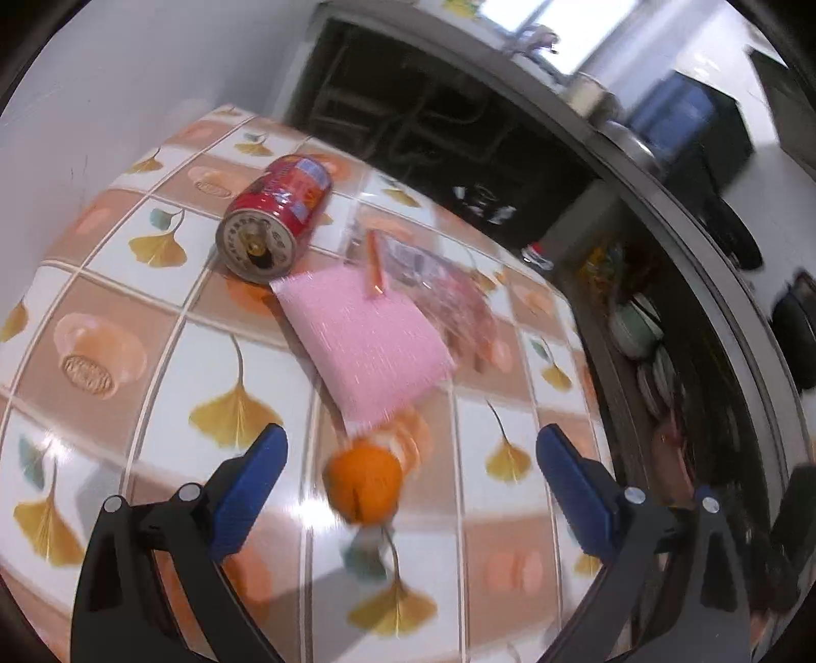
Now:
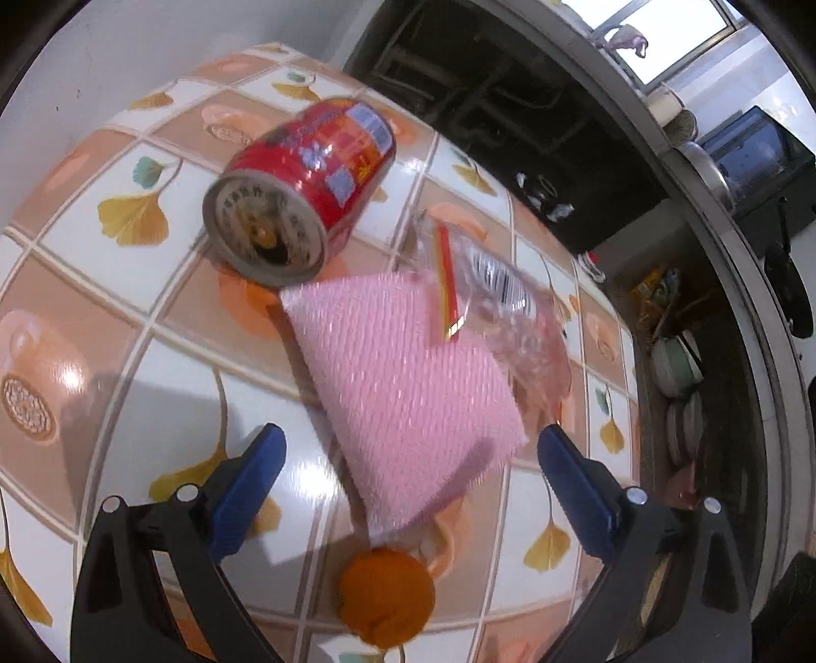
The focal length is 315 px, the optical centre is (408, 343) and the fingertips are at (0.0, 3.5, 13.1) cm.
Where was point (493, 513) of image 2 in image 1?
[447, 426]
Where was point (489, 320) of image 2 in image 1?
[410, 284]
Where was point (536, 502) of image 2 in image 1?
[484, 421]
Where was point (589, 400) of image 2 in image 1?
[525, 348]
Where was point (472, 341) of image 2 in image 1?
[397, 297]
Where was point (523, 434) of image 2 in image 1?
[452, 360]
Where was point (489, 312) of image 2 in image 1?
[410, 279]
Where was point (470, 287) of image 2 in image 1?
[391, 263]
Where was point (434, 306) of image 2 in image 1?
[368, 279]
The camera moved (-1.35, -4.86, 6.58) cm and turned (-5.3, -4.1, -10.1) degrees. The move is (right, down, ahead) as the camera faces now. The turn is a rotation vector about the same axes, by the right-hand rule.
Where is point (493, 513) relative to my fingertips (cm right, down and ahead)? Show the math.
Same point in image 1: (447, 426)
Lens distortion: too large to triangulate
Depth ≈ 14.9 cm
Right of the camera ≈ 4.7 cm
Down from the camera ≈ 9.2 cm
Offset = (right, down, depth) - fingertips = (4.7, 9.2, 14.9) - (0.0, 3.5, 13.1) = (4.7, 5.7, 1.8) cm
Between the fingers? no
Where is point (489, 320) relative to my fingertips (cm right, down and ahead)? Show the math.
Same point in image 1: (410, 284)
Lens distortion: small
Corrected for the turn = (410, 284) rotated by (5.3, 4.1, 10.1) degrees = (446, 256)
Shift in y = 256 - 320 = -64 px
Pixels from centre = 256 - 343 = -87 px
Depth = (focal length × move down - pixels from centre × move ahead) / shift = (315 × (-4.86) - (-87) × 6.58) / (-64) = (-1530.9 - (-572.46)) / (-64) = -958.44 / (-64) = 15.0 cm
Right of the camera = (x - centre x) × depth / focal length = (489 - 408) × 15.0 / 315 = 3.9 cm
Down from the camera = (y - centre y) × depth / focal length = (320 - 343) × 15.0 / 315 = -1.1 cm
Offset = (right, down, depth) - fingertips = (3.9, -1.1, 15.0) - (0.0, 3.5, 13.1) = (3.9, -4.6, 1.9) cm
Between the fingers? no
